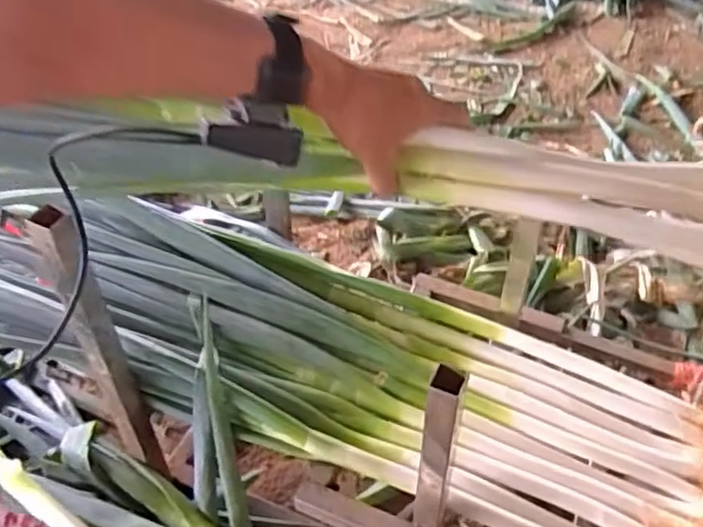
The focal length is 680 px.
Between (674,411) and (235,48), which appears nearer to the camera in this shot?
(235,48)

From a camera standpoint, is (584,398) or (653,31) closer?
(584,398)

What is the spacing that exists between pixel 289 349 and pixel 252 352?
4.5 centimetres

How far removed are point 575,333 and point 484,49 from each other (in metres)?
1.234

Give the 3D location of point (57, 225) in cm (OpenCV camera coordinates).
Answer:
(-23.8, -3.0, 57.6)

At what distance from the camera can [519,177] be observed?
529 mm

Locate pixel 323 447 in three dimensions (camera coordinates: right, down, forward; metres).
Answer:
(-0.028, 0.191, 0.710)

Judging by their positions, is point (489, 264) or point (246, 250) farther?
point (489, 264)

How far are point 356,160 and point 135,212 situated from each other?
44.0cm

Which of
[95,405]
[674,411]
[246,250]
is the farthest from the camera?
[95,405]

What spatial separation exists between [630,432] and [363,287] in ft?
1.172

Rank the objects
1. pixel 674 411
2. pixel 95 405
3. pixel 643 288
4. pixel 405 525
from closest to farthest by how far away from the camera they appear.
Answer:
pixel 405 525 < pixel 674 411 < pixel 95 405 < pixel 643 288

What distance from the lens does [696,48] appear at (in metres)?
1.886

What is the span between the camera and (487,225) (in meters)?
1.287

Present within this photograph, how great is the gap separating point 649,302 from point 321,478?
0.708 m

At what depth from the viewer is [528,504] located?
2.245 ft

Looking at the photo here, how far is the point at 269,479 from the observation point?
946 mm

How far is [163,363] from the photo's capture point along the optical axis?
0.746 meters

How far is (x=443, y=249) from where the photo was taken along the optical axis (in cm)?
123.6

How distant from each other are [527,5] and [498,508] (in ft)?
5.805

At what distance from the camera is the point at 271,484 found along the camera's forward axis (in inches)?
37.09

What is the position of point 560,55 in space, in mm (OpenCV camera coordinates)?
(572, -568, 1836)

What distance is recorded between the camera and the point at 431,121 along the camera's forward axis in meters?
0.539
